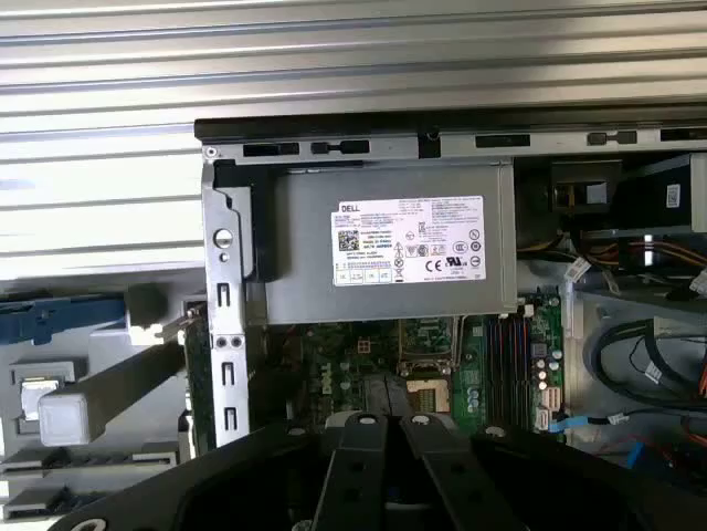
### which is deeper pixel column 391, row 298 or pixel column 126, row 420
pixel column 126, row 420

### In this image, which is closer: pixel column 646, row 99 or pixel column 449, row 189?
pixel column 449, row 189

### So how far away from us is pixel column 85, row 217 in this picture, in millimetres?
376 millimetres

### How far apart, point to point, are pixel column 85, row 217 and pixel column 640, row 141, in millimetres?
409 millimetres

